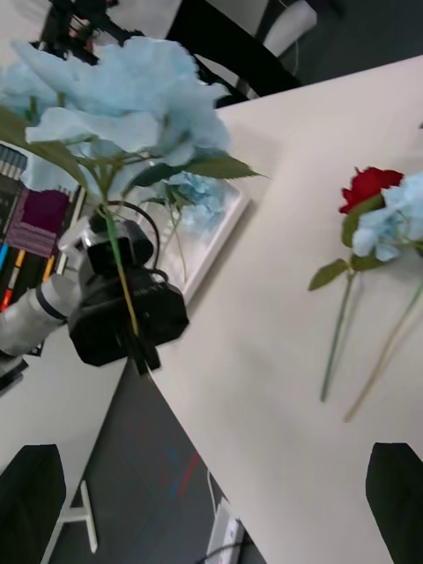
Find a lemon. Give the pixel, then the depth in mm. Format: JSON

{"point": null, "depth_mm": null}

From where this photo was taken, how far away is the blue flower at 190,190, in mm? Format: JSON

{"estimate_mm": 749}

